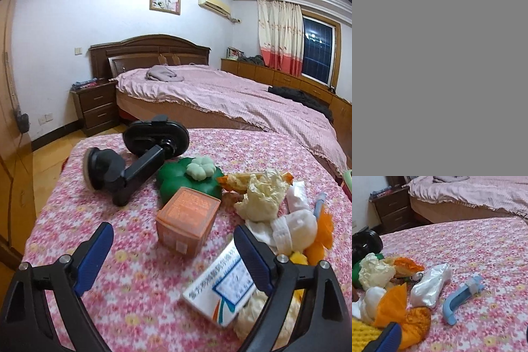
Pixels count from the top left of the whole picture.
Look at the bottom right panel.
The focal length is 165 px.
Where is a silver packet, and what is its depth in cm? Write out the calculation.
Position in the image: (433, 287)
Edge pixels: (420, 279), (440, 291)
Apparent size = sqrt((440 - 420)^2 + (291 - 279)^2) = 23 px
Actual size ≈ 3.1 cm
Distance from the camera = focal length * actual size / apparent size = 165 * 3.1 / 23 = 22.2 cm
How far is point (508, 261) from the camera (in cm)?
26.0
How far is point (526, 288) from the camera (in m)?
0.21
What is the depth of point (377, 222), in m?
1.85
